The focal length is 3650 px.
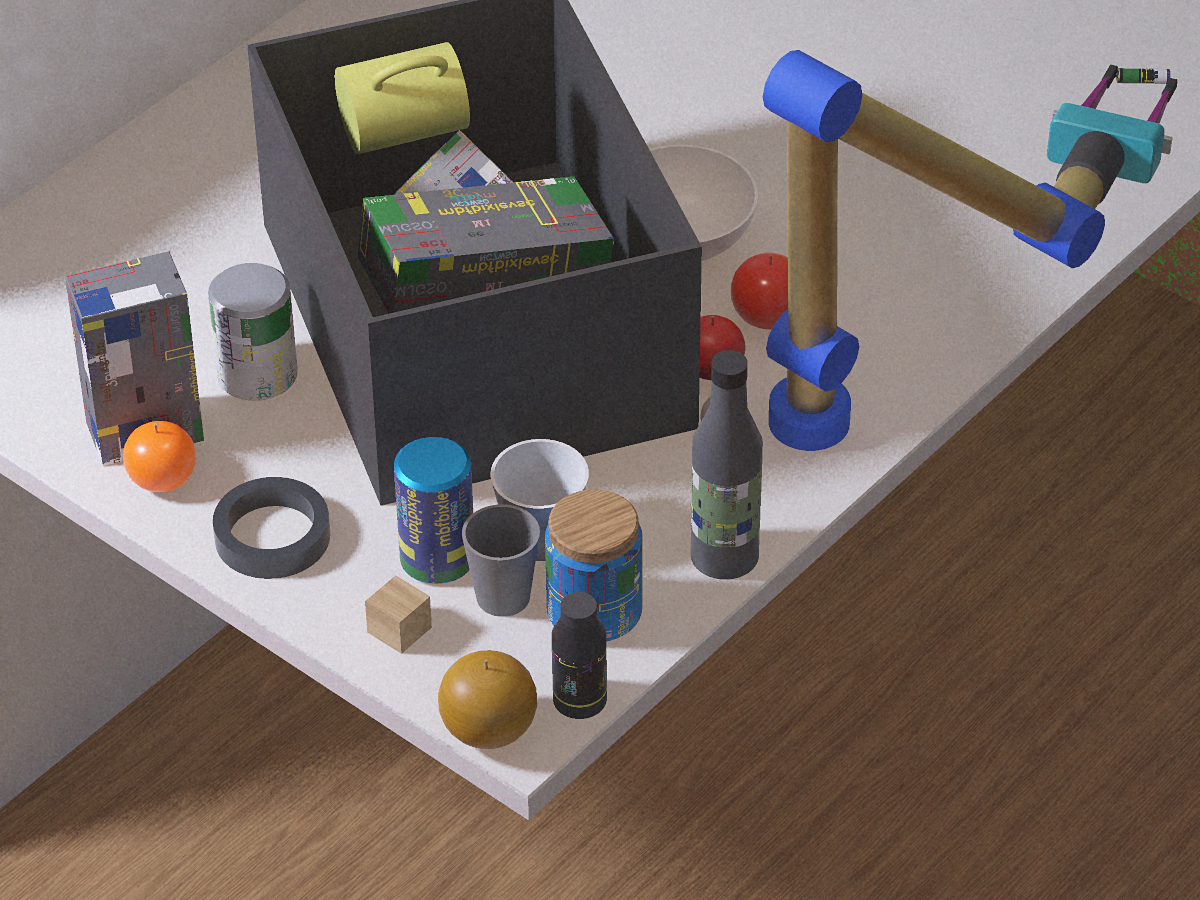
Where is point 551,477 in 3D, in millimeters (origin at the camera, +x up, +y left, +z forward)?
(-24, 43, 3206)

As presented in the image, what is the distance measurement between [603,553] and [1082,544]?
1363 mm

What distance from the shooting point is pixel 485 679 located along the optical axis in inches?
117.82

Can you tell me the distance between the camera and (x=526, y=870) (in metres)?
3.941

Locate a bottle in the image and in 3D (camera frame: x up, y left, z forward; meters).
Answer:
(726, 476), at (-0.022, -0.107, 3.085)

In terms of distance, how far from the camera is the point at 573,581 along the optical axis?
3.066 meters

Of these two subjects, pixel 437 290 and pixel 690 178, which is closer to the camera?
pixel 437 290

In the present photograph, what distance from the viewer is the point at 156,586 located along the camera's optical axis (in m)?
4.047

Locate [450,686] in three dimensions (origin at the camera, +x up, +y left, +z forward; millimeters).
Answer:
(-194, 123, 3002)

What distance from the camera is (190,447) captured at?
323.3 cm

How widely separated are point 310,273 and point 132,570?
78.2 cm

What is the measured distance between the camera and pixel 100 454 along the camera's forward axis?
3.270 meters

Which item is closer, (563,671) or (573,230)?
(563,671)

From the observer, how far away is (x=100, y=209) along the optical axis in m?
3.529

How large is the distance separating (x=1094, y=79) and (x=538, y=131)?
0.573 metres

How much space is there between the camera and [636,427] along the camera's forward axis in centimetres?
328.0

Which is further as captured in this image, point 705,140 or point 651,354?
point 705,140

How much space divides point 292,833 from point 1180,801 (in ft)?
3.192

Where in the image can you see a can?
(253, 331)
